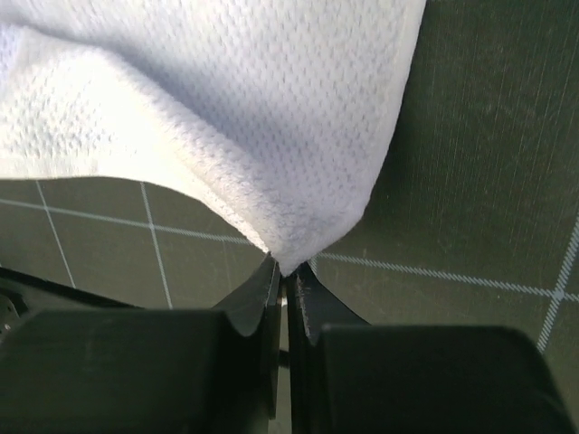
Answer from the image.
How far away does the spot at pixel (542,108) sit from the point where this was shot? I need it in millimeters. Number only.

118

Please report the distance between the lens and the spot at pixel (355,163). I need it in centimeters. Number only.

14.6

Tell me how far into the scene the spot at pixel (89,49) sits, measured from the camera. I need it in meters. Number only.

0.162

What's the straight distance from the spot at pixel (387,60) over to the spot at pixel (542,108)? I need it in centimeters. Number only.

5.5

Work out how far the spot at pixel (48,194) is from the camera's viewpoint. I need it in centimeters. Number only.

25.6

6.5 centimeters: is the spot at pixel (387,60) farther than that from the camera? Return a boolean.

true

